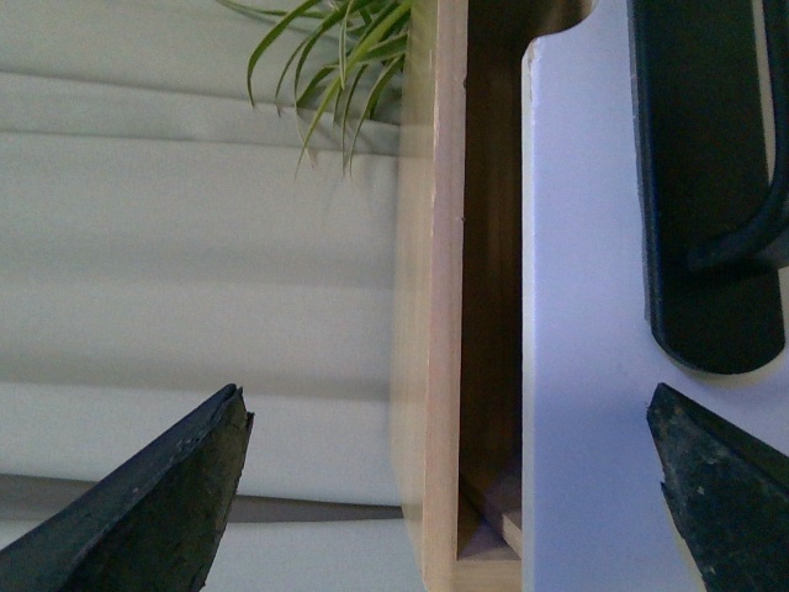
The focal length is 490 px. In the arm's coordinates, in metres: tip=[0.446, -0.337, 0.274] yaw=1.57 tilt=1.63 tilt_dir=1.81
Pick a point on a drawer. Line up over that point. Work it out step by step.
Drawer: pixel (580, 321)
Going straight down, the gripper lands at: (558, 400)
Error right in the image ≈ 0.013 m
Error up in the image ≈ -0.011 m, after correcting for the viewing angle (in raw pixels, the point is above the landing spot)
Image right, in the arm's axes = (cos(yaw), sin(yaw)) = (cos(1.57), sin(1.57)) = (0.001, 1.000)
Image up, in the arm's axes = (-sin(yaw), cos(yaw)) = (-1.000, 0.001)
Move = error right × image right + error up × image up = 0.013 × (0.001, 1.000) + (-0.011) × (-1.000, 0.001) = (0.011, 0.013) m
New position = tip + move = (0.446, -0.337) + (0.011, 0.013) = (0.457, -0.324) m
Length of the move = √(0.011² + 0.013²) = 0.017 m
Lined up to begin with (within 0.02 m)? 0.017 < 0.02, so yes
